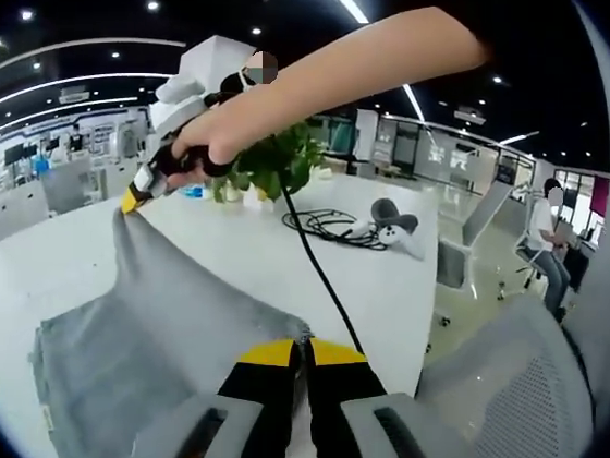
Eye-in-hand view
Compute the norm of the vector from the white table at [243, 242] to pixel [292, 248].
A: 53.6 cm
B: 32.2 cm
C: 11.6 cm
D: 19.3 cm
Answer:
C
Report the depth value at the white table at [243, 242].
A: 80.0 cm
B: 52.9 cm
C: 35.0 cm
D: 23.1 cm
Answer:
B
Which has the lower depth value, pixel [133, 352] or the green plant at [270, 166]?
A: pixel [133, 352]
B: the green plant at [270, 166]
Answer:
A
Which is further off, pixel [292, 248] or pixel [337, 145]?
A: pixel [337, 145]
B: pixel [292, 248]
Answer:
A
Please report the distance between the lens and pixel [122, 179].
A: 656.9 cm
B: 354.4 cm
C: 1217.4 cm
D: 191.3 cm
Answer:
D
